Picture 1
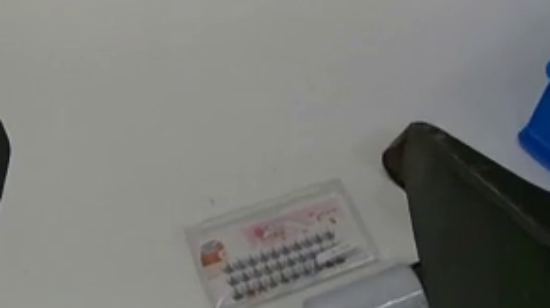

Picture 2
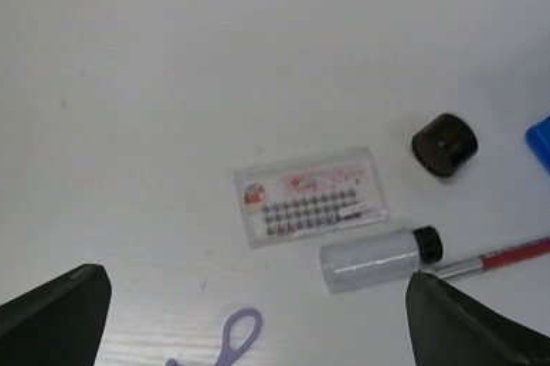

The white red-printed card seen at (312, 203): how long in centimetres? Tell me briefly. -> Roughly 12.0 cm.
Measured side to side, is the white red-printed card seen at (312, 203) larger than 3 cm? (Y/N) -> Y
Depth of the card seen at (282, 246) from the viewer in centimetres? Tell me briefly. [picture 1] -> Maybe 50.1 cm.
